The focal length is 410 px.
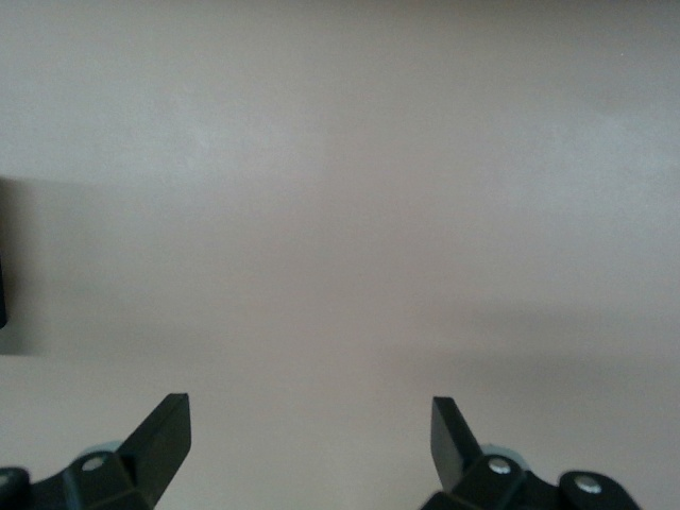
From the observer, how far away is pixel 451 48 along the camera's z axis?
1.679 ft

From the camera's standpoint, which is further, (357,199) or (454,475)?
(357,199)

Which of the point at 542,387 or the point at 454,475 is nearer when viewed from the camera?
the point at 454,475

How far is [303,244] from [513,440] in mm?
401

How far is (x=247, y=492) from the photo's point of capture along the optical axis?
23.73 inches

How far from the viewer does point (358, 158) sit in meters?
0.54

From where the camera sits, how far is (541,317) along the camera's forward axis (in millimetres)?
549

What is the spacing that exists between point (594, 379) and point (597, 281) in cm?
13.7

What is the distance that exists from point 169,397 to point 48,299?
1.847 ft

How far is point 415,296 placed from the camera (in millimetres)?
554

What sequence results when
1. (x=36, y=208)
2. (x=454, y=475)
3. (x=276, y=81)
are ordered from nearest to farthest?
(x=454, y=475)
(x=276, y=81)
(x=36, y=208)

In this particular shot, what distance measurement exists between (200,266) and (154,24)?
318mm

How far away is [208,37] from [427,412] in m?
0.58

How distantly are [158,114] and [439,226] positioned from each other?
0.40 m

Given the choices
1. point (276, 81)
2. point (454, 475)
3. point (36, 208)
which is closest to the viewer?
point (454, 475)

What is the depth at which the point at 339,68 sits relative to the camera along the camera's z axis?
52.1 centimetres

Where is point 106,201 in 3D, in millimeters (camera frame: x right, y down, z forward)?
(-323, -76, 559)

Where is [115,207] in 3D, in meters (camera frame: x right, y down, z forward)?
(-0.311, -0.067, 0.559)

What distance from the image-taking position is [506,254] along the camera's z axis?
0.54 metres

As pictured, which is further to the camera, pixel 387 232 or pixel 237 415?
pixel 237 415

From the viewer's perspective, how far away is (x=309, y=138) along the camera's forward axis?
535 mm

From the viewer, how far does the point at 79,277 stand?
57.4 cm

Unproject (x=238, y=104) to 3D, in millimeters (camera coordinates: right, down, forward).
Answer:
(-136, -198, 534)
